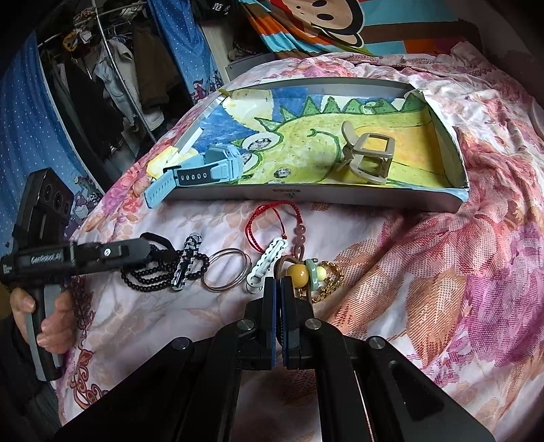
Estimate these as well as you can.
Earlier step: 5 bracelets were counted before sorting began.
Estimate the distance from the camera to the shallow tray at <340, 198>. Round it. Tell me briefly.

About 7in.

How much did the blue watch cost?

I can't tell the watch's price from the photo.

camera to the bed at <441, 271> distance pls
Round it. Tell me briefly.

Around 4in.

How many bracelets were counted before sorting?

5 bracelets were counted before sorting began.

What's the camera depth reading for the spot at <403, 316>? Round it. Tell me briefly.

Close to 4in.

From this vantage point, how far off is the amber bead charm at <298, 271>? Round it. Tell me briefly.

About 6in from the camera.

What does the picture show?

A black gripper hangs over a patterned bedspread with bracelets and other jewelry on it, next to a colorfully painted tray holding a blue watch and a beige one, with clothes hanging in the background.

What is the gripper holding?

It seems to be at the beaded jewelry on the bed, but I can't tell whether it has a grip on any of it.

